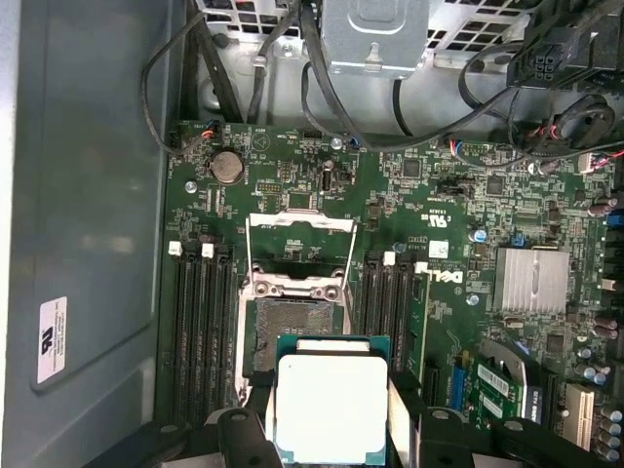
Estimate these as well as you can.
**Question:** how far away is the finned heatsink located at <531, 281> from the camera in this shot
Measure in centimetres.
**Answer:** 25.6 cm

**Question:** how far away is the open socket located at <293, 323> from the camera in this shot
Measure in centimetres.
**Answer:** 25.9 cm

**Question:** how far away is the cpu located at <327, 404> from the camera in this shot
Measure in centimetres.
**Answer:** 14.4 cm

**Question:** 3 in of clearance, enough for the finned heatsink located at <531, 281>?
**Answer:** yep

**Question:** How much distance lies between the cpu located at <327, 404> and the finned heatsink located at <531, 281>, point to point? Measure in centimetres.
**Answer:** 18.4 cm

